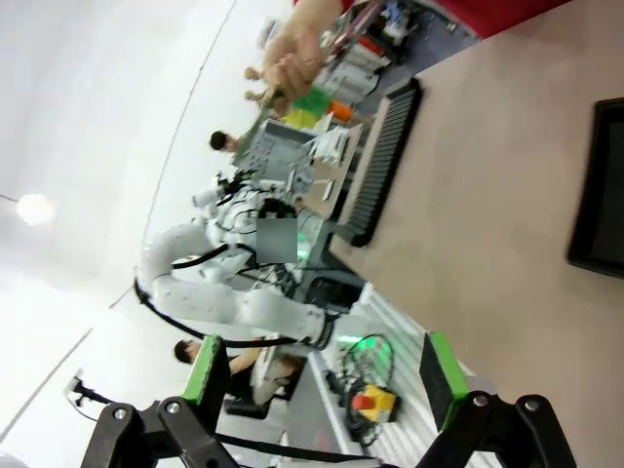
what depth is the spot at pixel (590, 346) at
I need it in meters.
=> about 0.25 m
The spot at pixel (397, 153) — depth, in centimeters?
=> about 86 cm
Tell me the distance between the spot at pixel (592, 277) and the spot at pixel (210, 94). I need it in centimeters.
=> about 547 cm
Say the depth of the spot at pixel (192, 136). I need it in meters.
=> about 4.99 m
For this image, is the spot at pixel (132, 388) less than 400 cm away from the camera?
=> yes
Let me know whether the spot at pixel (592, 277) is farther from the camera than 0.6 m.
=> no
